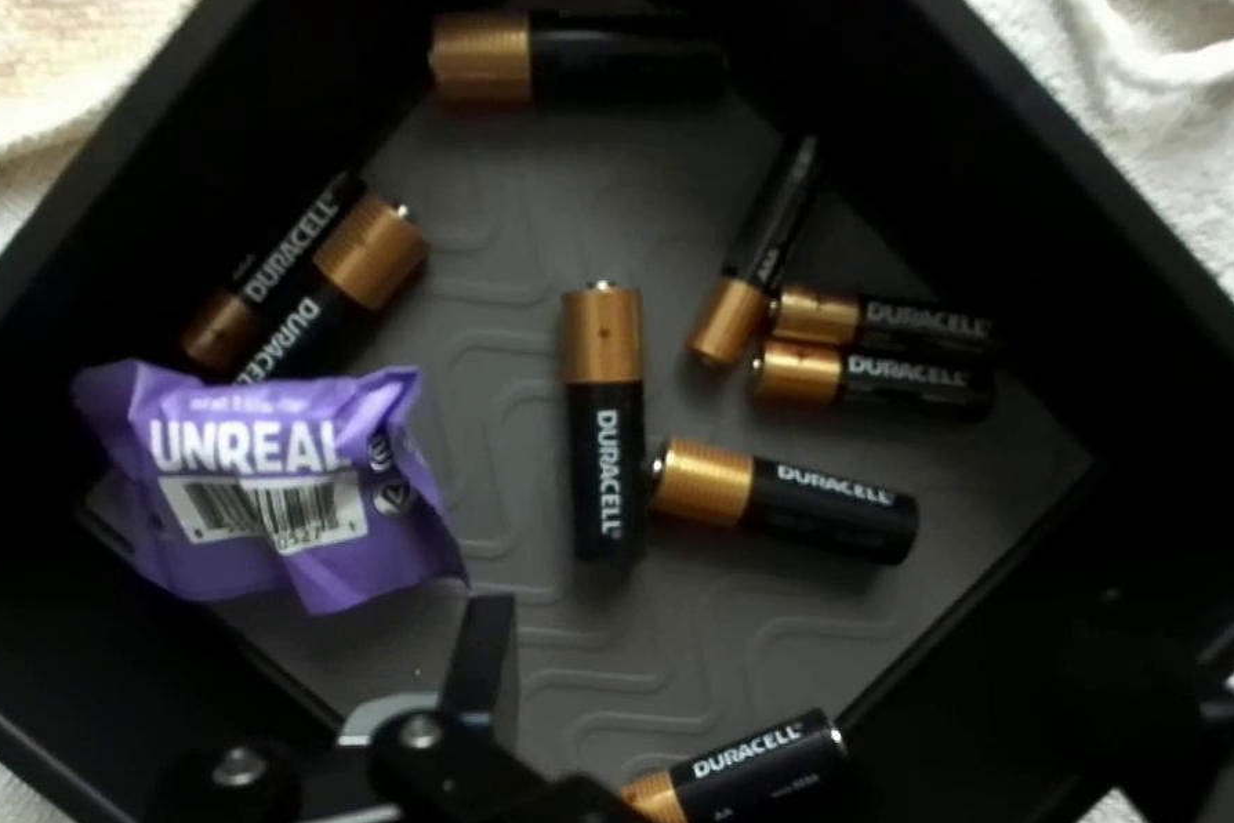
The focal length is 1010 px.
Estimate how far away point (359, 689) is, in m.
0.20
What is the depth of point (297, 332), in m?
0.17
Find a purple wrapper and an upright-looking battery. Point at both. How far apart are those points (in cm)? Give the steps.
Purple wrapper: pixel (276, 492), depth ≈ 15.7 cm
Upright-looking battery: pixel (602, 310), depth ≈ 17.2 cm
Offset in the image plane ≈ 5.9 cm
Depth offset = 17.2 - 15.7 = 1.5 cm
Straight-line distance = √(offset in the image plane² + depth offset²) = √(5.9² + 1.5²) = 6.1 cm
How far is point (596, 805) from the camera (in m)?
0.09
